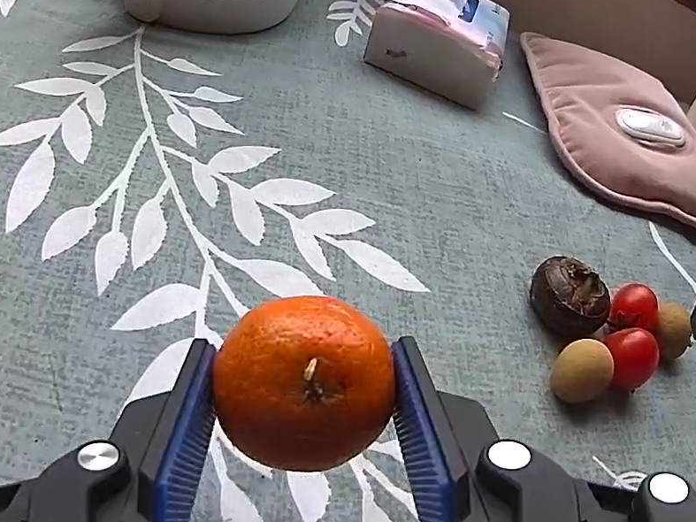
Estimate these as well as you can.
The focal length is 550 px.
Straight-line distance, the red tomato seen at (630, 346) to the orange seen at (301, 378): 0.174 metres.
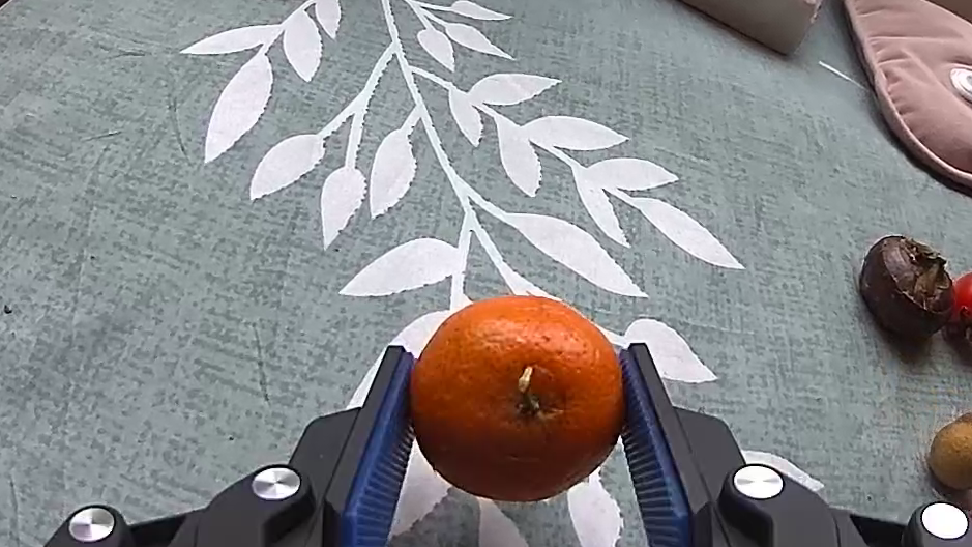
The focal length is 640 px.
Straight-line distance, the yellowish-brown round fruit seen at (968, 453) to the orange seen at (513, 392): 0.155 metres.
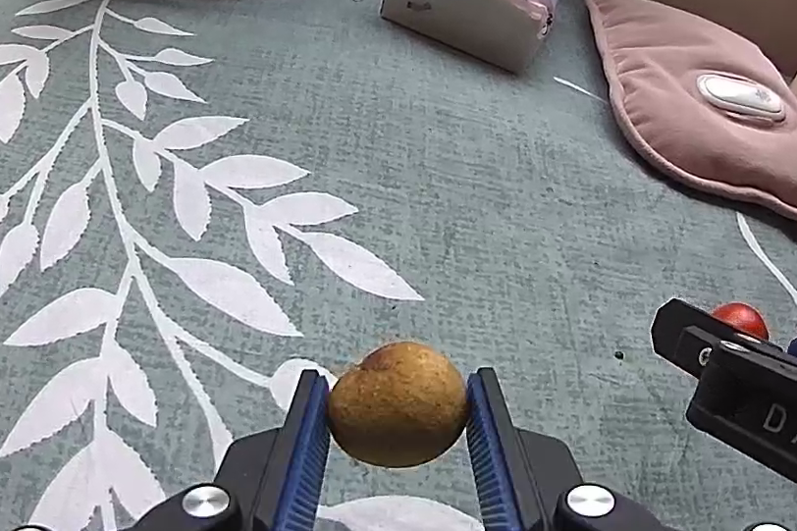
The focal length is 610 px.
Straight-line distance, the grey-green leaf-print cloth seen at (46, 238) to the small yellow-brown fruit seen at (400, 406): 0.133 metres.
